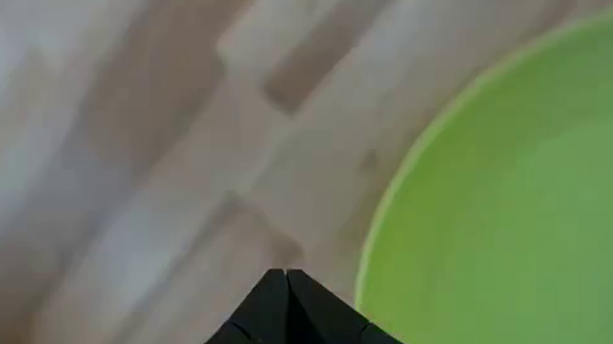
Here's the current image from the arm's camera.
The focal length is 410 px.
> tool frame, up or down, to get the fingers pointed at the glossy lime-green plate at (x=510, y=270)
down
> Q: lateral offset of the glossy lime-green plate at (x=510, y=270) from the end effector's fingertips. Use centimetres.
11.7 right
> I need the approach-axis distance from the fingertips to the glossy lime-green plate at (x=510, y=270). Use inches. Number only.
3.4
